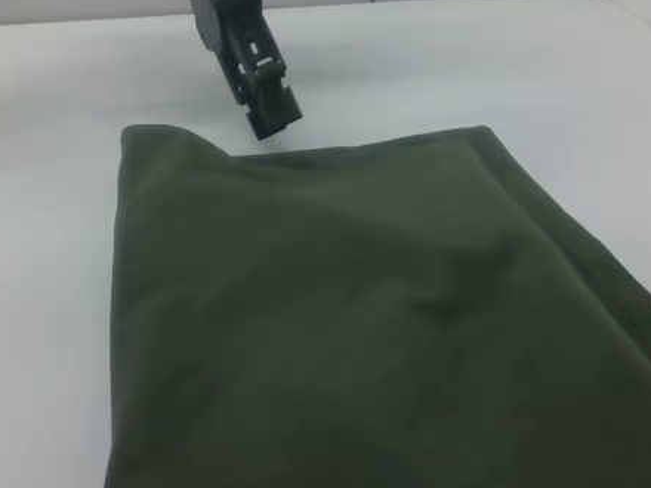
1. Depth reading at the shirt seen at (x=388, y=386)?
Around 368 mm.
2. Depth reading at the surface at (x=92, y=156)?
Around 545 mm.
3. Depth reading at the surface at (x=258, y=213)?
Around 472 mm.
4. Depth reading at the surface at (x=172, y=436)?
Around 338 mm.
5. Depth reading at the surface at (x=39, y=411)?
Around 353 mm.
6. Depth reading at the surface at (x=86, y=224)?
Around 476 mm.
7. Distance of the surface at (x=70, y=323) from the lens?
Around 402 mm.
